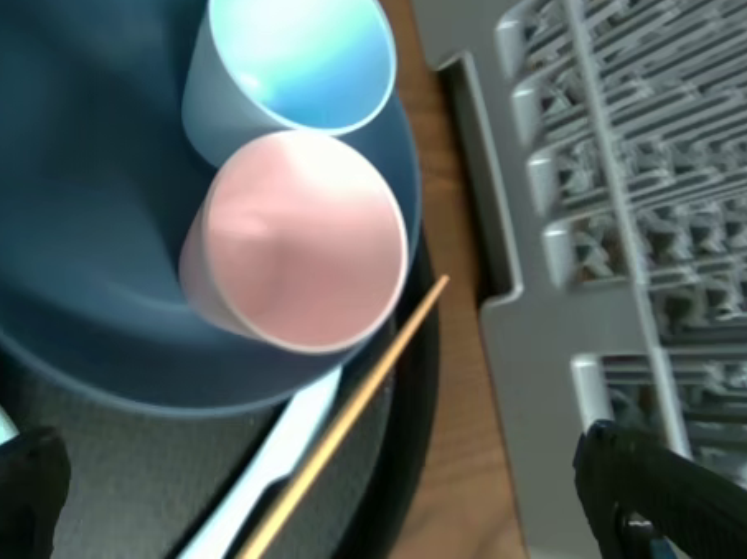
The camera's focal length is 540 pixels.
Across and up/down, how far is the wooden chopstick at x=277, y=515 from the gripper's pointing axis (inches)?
left 0.8, then down 5.2
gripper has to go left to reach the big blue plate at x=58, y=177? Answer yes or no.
yes
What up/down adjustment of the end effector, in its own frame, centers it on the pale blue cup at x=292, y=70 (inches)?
up 1.7
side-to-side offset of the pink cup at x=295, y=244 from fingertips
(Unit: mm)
left 11
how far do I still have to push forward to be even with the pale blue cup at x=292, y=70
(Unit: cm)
18.9
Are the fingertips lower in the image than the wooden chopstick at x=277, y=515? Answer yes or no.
no
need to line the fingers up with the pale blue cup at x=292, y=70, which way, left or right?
left
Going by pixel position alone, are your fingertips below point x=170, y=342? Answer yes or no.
yes
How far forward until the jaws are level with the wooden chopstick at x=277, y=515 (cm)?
9.2
